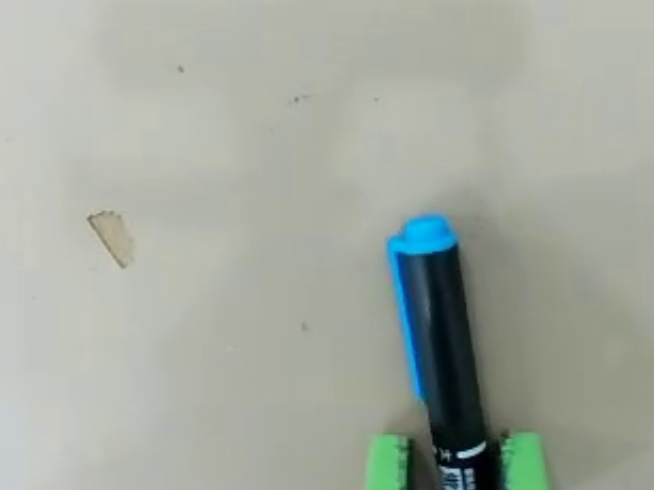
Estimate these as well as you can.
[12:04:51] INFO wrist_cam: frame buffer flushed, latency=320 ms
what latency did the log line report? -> the log line reported a latency of 320 ms.
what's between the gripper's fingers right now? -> a black and blue marker pen
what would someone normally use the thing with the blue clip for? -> writing or drawing
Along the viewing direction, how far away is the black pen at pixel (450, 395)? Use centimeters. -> 14.2
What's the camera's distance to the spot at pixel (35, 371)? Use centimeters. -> 16.5
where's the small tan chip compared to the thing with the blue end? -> the small tan chip is on the pale surface, to the left of the thing with the blue end.
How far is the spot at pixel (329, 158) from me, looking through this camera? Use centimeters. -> 14.4
